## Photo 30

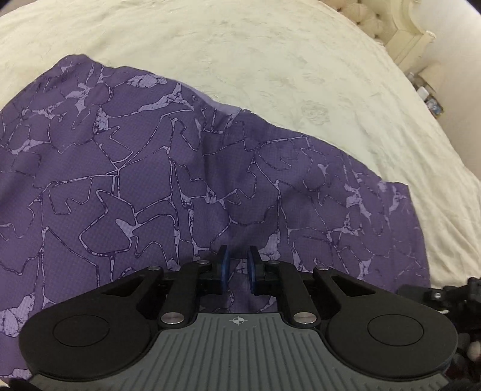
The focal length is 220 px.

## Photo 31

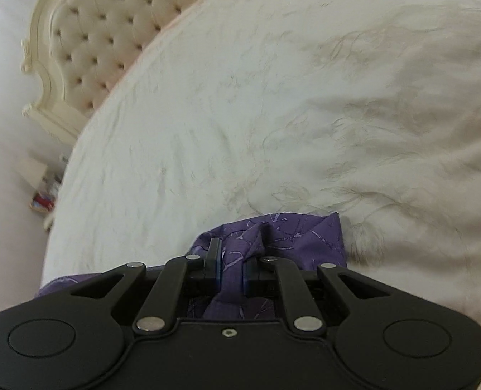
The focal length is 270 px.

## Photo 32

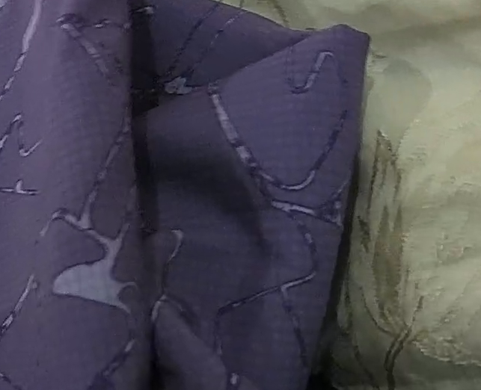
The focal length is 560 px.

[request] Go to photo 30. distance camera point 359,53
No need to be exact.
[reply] Approx. 670 millimeters
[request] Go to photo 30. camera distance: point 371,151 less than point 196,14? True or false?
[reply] True
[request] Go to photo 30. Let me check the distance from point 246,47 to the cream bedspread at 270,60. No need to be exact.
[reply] Approx. 50 millimeters
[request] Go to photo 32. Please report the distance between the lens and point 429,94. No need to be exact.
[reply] Approx. 100 millimeters
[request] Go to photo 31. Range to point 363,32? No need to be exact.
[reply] Approx. 290 millimeters
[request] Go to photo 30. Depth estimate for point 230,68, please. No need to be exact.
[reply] Approx. 271 millimeters
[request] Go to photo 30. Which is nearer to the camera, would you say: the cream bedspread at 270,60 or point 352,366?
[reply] Point 352,366
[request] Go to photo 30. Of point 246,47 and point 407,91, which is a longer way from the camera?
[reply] Point 407,91
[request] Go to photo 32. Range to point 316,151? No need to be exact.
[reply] Approx. 101 millimeters
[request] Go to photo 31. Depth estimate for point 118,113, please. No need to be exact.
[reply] Approx. 1026 millimeters
